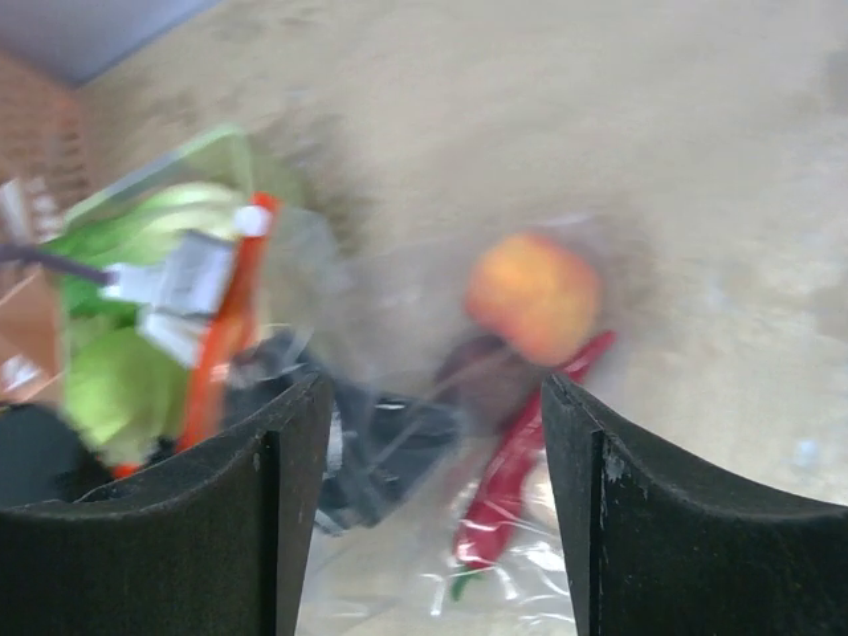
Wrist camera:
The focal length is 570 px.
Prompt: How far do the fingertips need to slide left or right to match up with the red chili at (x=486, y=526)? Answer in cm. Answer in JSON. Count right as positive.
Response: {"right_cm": 2.9}

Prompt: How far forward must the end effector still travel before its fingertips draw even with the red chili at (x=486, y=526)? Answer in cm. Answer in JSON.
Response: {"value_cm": 3.8}

